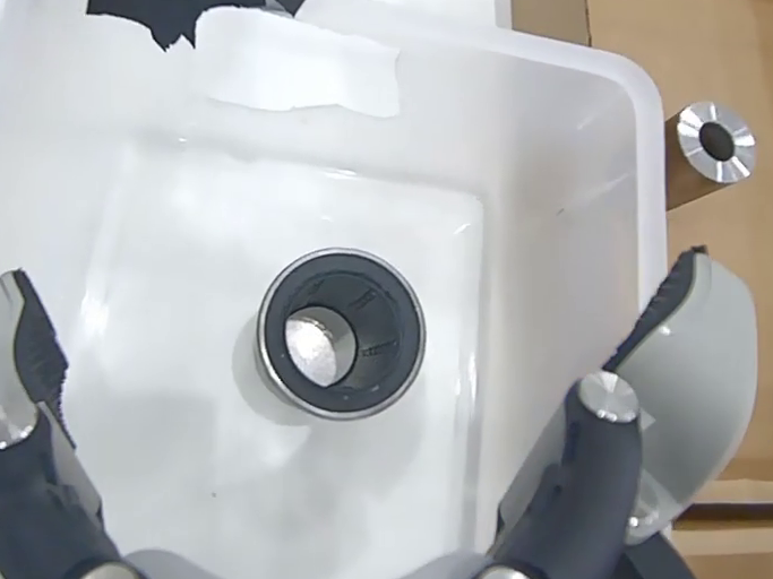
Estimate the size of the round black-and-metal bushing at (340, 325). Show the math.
Physical size ≈ 5.0 cm
Opposite edges: (340, 250), (340, 418)
Apparent size = 418 − 250 = 168 px
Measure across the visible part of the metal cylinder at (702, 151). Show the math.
Physical size ≈ 3.7 cm
Opposite edges: (685, 108), (717, 189)
Apparent size = √((717 − 685)² + (189 − 108)²) = 87 px
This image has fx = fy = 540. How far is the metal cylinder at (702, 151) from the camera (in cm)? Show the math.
Depth = focal length × physical size ÷ apparent size = 540 × 3.7 ÷ 87 = 23.0 cm
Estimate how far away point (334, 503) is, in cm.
21.3
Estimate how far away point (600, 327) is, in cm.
16.6
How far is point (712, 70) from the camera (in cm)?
29.3
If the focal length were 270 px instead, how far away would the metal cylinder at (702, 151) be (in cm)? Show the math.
Depth = focal length × physical size ÷ apparent size = 270 × 3.7 ÷ 87 = 11.5 cm
